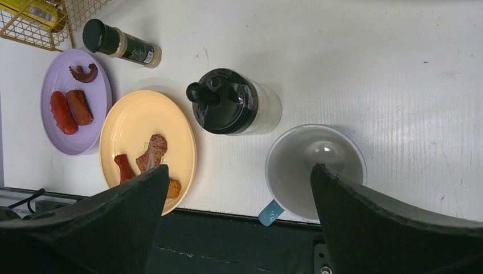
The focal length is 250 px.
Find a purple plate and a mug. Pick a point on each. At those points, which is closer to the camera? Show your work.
Purple plate: pixel (74, 145), depth ≈ 48.1 cm
Mug: pixel (312, 144), depth ≈ 29.4 cm
Comparison: 29.4 < 48.1
Answer: mug
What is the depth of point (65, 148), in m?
0.481
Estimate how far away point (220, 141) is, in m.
0.358
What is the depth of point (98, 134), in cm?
42.2
